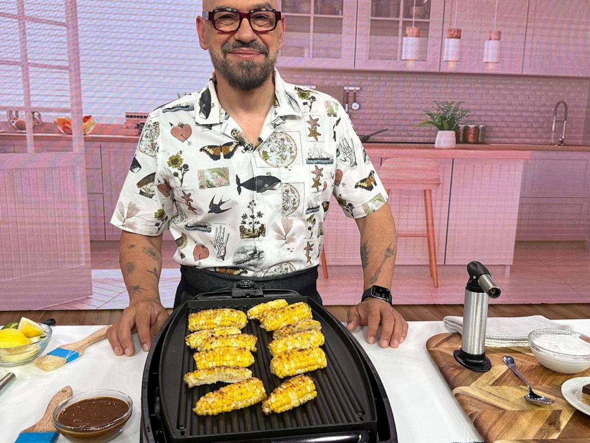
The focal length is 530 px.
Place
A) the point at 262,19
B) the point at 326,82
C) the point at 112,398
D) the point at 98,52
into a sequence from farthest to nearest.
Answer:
1. the point at 326,82
2. the point at 98,52
3. the point at 262,19
4. the point at 112,398

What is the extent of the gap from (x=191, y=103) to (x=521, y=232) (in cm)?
289

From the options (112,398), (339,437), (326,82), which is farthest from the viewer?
(326,82)

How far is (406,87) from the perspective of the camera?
3.64 meters

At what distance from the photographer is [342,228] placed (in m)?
3.62

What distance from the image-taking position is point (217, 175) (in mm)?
1532

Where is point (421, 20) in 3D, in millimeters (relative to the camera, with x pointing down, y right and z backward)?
(-1293, 817, -3426)

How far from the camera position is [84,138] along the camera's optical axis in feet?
10.6

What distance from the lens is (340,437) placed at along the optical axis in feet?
2.28

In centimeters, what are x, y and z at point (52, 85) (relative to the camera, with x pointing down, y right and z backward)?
(-78, -139, -311)

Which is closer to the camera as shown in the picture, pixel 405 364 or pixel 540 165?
pixel 405 364

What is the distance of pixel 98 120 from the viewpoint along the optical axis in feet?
10.6

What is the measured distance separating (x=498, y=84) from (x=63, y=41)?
2781 mm

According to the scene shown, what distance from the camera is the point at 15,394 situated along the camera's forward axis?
3.20ft

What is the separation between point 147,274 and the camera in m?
1.49

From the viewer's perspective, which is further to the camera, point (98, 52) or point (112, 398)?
point (98, 52)

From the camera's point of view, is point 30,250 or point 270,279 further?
point 30,250

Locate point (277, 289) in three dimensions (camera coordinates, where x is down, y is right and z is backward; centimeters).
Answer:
(16, -4, -122)

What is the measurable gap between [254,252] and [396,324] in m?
0.51

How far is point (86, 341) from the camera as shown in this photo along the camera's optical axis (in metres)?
1.16

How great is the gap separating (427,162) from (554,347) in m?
2.55

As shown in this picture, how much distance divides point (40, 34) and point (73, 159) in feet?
2.34

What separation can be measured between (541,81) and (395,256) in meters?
2.68
